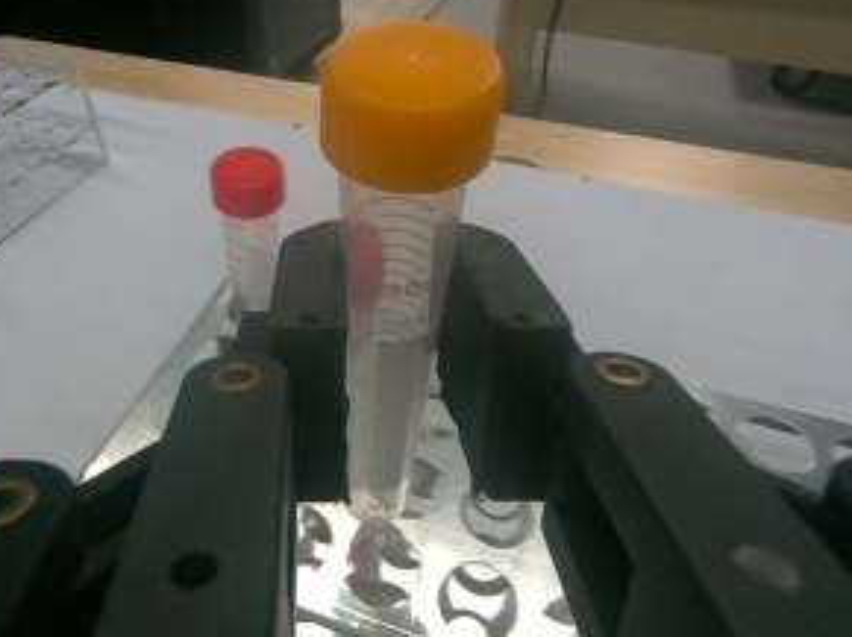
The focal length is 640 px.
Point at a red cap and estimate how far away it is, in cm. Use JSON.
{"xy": [248, 189], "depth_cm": 17.5}
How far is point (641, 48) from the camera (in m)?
2.19
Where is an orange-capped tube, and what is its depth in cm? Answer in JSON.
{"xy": [412, 71], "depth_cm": 6.5}
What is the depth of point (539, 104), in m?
1.54
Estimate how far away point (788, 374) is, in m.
0.29
